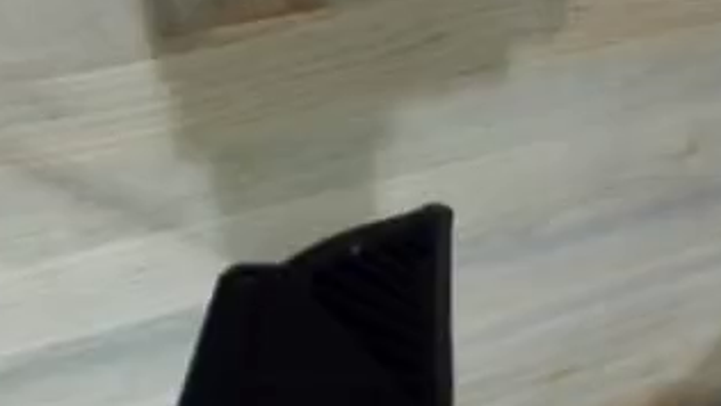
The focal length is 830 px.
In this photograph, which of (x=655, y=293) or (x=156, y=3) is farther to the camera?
(x=655, y=293)

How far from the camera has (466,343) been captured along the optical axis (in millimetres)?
484

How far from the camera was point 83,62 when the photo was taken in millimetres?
374

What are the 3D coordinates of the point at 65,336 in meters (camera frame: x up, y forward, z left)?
(-0.064, 0.423, 0.142)

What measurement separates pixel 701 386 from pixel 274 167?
0.339m

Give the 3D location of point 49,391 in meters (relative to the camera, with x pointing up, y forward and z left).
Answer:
(-0.093, 0.433, 0.152)

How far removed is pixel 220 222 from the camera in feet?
1.371

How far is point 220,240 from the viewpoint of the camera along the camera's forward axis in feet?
1.384

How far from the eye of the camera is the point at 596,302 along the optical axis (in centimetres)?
49.7

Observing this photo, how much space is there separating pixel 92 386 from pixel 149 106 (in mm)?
150

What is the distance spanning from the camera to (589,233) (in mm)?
475

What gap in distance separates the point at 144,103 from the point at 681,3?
0.914 ft

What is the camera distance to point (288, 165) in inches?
16.31

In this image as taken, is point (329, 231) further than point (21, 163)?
Yes

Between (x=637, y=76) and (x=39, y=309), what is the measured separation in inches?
12.83

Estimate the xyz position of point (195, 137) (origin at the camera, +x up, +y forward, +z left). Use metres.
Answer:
(0.031, 0.398, 0.076)

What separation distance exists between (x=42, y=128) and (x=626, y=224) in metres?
0.315

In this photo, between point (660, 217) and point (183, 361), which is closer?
point (183, 361)

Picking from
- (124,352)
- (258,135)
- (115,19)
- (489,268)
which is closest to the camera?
(115,19)

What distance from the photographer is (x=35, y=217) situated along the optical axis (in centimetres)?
39.6

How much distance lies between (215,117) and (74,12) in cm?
7.4

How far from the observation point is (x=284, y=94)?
40.0 centimetres

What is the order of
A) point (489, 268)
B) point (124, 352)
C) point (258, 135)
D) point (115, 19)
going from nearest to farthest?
point (115, 19)
point (258, 135)
point (124, 352)
point (489, 268)
